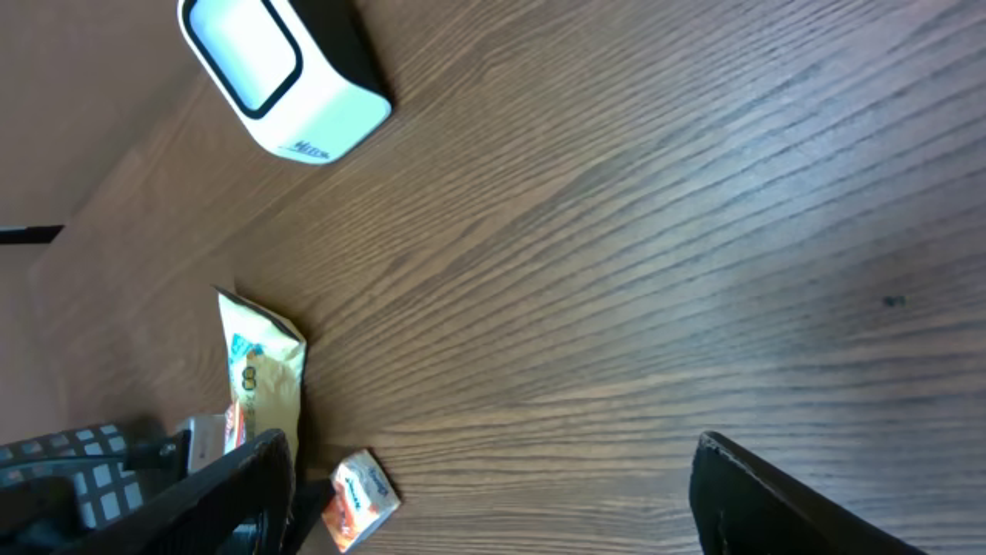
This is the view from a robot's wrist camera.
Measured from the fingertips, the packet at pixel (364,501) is 32.9 centimetres away.
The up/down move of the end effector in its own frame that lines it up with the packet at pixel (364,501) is 24.3 centimetres down.
